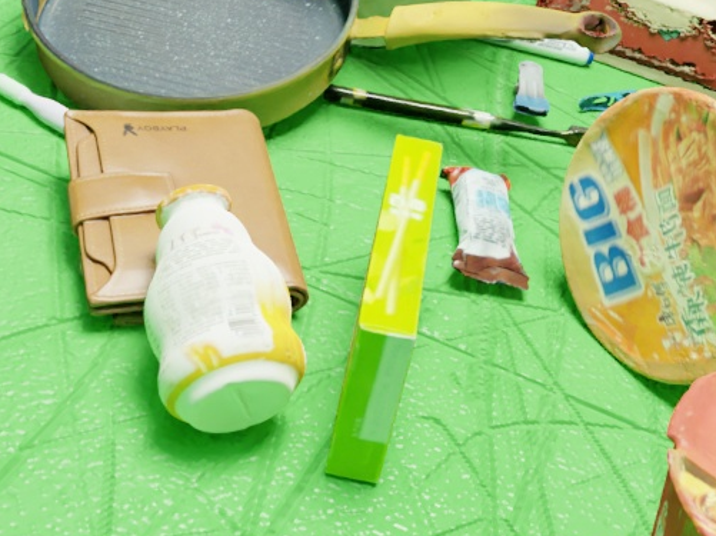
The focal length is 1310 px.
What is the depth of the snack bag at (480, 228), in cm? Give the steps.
Opposite edges: (477, 167), (489, 283)
True span across the view ≈ 6.6 cm
Span in pixels = √((489 − 477)² + (283 − 167)²) = 117 px
Distance = focal length × true span / span in pixels = 1310 × 6.6 / 117 = 73.9 cm
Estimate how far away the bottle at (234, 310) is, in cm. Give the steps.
Opposite edges: (192, 185), (245, 429)
True span across the view ≈ 11.1 cm
Span in pixels = √((245 − 192)² + (429 − 185)²) = 250 px
Distance = focal length × true span / span in pixels = 1310 × 11.1 / 250 = 58.2 cm
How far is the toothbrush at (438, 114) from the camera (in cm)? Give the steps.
Opposite edges: (324, 93), (581, 138)
True span across the view ≈ 17.1 cm
Span in pixels = √((581 − 324)² + (138 − 93)²) = 261 px
Distance = focal length × true span / span in pixels = 1310 × 17.1 / 261 = 85.8 cm
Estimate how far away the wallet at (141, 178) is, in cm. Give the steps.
Opposite edges: (70, 215), (286, 215)
True span across the view ≈ 11.0 cm
Span in pixels = 286 − 70 = 216 px
Distance = focal length × true span / span in pixels = 1310 × 11.0 / 216 = 66.7 cm
